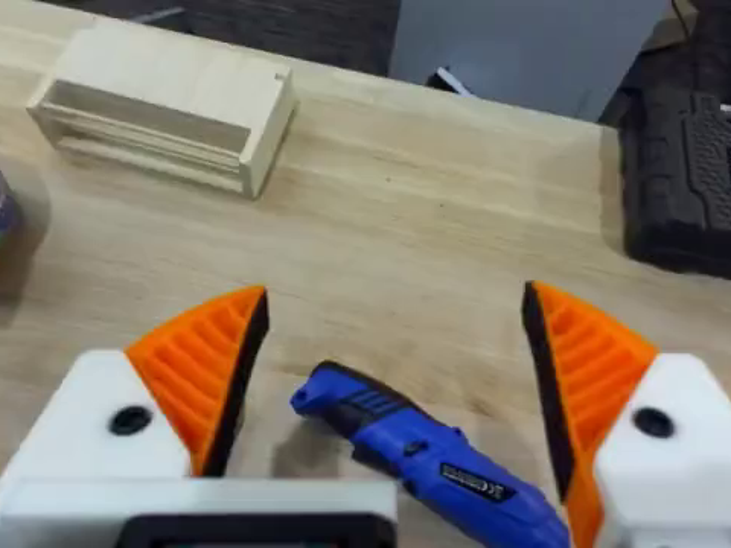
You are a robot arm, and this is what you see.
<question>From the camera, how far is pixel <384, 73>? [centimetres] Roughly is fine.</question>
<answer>174 cm</answer>
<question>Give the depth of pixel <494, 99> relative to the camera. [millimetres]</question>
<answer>1609 mm</answer>
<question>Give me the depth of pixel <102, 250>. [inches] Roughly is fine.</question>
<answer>18 in</answer>
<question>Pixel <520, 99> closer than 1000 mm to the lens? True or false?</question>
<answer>false</answer>
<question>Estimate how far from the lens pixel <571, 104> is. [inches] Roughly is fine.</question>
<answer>60 in</answer>
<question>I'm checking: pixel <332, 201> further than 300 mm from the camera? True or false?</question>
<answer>true</answer>
